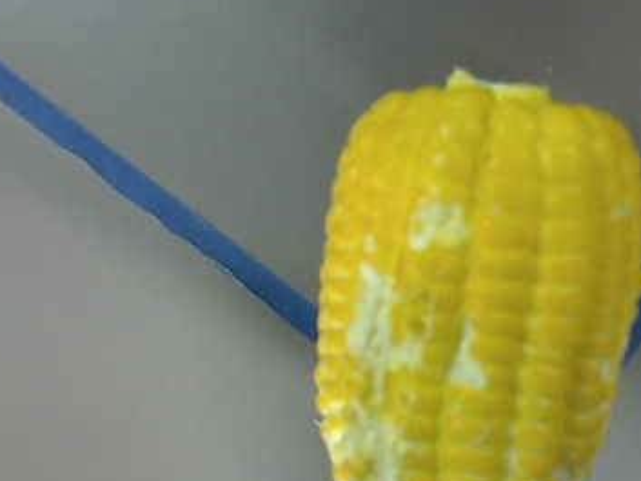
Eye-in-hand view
distance camera pixel column 184, row 293
Measure in centimeters. A rough figure will do. Don't use digits.
Twenty-eight centimetres.
Say how far pixel column 236, row 28 is from pixel column 411, row 235. Measure in centimeters. A rough figure will do. Don't use digits.
Eighteen centimetres.
How much distance separates the camera from pixel column 167, row 349 (centimeters)? A rough figure will do. Don't use digits.
Twenty-eight centimetres.
Calculate the distance from pixel column 124, row 251 to pixel column 167, row 349. Measure in centimeters. A rough figure will do. Don't use digits.
Four centimetres.
